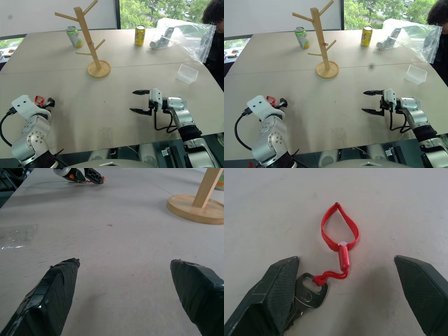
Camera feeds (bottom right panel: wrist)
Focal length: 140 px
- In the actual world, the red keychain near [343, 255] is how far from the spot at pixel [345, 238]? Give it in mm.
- 23 millimetres
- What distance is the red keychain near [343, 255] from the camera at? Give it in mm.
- Its depth is about 98 millimetres.
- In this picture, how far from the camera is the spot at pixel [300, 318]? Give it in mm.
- Approximately 90 millimetres.
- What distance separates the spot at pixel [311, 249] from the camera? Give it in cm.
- Maybe 11.2 centimetres.
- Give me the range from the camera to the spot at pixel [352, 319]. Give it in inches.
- Estimated at 3.6 inches.
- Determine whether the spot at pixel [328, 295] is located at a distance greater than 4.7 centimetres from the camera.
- yes
